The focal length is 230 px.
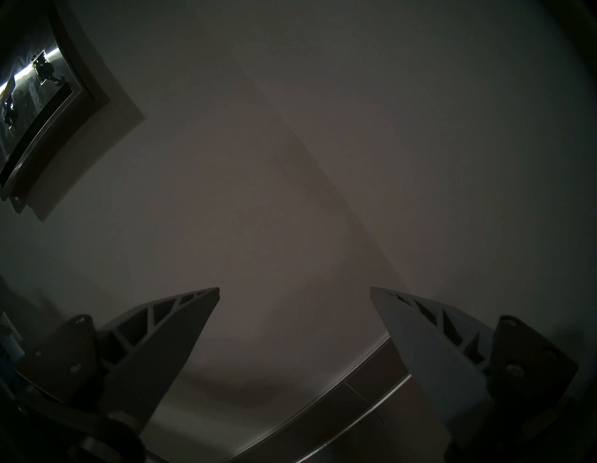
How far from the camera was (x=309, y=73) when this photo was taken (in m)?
0.283

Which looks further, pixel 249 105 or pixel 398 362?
pixel 398 362

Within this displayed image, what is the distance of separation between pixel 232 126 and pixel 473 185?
1.358 ft

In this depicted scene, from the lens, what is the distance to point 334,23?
0.630ft

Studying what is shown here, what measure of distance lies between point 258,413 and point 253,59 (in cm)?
79.2

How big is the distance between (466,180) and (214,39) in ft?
1.704

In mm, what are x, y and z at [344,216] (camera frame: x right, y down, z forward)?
(112, -31, 509)

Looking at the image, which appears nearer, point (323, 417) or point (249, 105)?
point (249, 105)

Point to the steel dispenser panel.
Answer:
[35, 106]

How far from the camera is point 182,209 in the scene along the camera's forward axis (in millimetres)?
437

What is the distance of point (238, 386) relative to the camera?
50.7 centimetres

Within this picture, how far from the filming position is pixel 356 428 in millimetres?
570

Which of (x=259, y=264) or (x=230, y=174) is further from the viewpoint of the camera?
(x=259, y=264)

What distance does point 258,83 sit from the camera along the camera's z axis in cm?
42.5

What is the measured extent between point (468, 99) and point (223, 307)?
1.684 feet

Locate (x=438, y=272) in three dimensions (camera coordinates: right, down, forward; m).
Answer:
(0.255, 0.076, 0.379)

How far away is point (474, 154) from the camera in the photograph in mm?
177

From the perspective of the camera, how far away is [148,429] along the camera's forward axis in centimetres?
47.3
